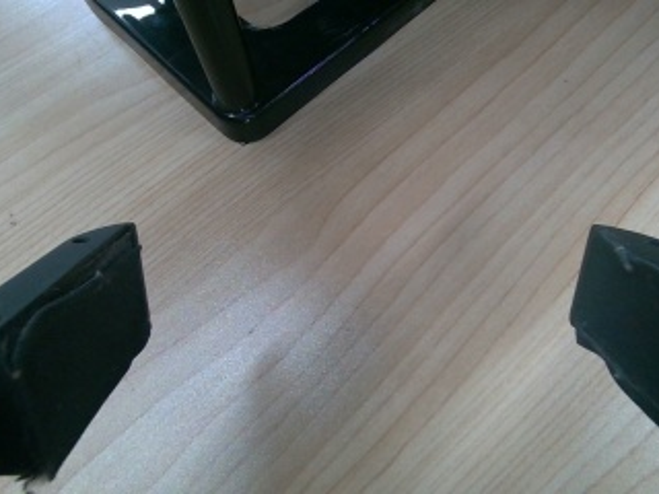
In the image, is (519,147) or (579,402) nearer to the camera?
(579,402)

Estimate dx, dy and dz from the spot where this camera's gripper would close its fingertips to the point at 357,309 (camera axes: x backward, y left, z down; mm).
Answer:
(-36, 1, 19)

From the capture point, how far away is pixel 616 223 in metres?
0.151

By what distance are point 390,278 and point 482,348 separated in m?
0.037

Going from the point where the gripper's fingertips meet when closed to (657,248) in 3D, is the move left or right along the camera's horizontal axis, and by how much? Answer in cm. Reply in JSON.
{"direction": "right", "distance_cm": 4.1}

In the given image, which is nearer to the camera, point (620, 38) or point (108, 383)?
point (108, 383)

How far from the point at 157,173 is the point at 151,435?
94 mm

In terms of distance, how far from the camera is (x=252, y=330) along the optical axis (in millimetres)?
148

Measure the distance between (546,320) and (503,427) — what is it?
0.036m

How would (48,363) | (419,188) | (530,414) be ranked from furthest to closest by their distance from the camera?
1. (419,188)
2. (530,414)
3. (48,363)

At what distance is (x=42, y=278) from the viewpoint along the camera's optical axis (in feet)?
0.229

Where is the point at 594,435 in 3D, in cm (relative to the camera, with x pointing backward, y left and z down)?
(-12.8, -7.7, 5.5)

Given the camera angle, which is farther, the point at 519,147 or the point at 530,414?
the point at 519,147

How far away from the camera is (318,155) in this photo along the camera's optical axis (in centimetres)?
17.1

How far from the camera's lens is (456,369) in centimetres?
13.8

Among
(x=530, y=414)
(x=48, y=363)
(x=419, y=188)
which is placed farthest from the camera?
(x=419, y=188)

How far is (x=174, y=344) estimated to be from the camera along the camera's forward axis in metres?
0.148

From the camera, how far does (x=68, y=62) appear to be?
0.653ft

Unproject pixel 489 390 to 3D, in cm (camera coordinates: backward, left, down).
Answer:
(-13.5, -4.8, 4.4)

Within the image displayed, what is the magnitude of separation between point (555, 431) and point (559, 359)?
0.021 metres

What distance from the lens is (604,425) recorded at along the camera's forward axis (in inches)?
5.08

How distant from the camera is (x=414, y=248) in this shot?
0.154m

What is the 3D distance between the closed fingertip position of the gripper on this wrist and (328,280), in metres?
0.043

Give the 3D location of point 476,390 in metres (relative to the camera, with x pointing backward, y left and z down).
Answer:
(-0.135, -0.045, 0.044)

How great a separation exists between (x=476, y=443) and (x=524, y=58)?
0.148m

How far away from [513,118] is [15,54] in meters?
0.220

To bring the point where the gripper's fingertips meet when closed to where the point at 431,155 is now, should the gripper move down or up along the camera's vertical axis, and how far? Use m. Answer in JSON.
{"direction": "up", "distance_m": 0.036}
